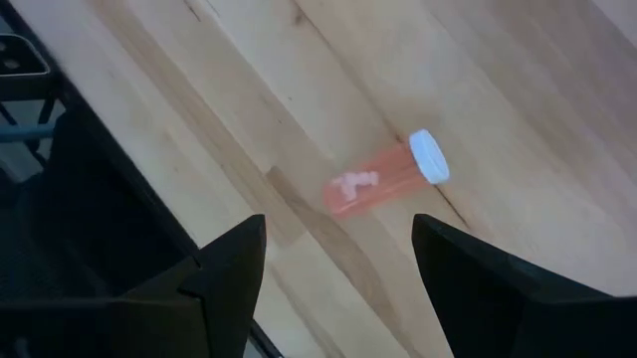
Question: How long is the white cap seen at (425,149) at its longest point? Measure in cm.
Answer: 3 cm

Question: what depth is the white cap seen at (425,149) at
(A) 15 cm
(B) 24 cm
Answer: A

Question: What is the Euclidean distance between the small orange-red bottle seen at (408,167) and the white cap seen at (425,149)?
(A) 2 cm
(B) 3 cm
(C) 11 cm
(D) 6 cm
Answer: A

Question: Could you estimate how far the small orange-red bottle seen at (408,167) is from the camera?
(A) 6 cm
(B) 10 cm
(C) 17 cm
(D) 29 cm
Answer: C

